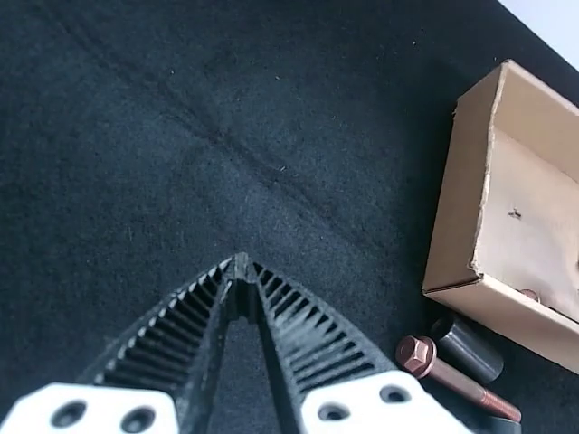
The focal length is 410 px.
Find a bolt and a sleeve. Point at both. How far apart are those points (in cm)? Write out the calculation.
Bolt: at (452, 374), depth ≈ 18.8 cm
Sleeve: at (466, 347), depth ≈ 19.5 cm
Difference in the image plane ≈ 1.4 cm
Depth difference = 19.5 - 18.8 = 0.7 cm
Total distance = √(difference in the image plane² + depth difference²) = √(1.4² + 0.7²) = 1.6 cm
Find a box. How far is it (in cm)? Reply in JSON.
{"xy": [457, 208], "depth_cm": 22.1}
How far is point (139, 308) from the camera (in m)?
0.159
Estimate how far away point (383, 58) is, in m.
0.276
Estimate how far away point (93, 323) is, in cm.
15.2
